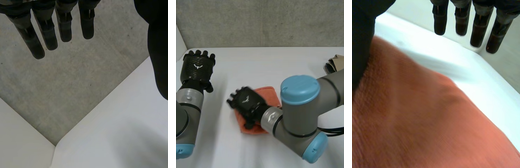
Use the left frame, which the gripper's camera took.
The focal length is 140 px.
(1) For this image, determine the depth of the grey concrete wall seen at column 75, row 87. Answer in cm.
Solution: Roughly 69.8 cm.
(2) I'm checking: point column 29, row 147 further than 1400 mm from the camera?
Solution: No.
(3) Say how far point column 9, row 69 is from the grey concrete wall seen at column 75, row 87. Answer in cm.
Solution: The distance is about 32.6 cm.
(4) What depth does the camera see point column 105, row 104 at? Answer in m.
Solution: 0.626 m, roughly.
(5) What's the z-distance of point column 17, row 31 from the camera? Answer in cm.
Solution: About 64.4 cm.
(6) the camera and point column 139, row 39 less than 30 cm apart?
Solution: No.
